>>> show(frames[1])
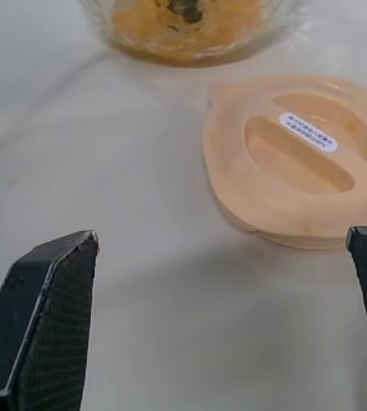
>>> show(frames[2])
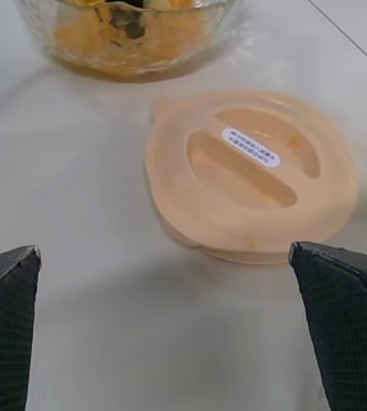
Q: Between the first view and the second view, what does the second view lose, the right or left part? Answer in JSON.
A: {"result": "left"}
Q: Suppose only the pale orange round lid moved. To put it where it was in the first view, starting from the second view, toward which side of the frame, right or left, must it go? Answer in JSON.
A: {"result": "right"}
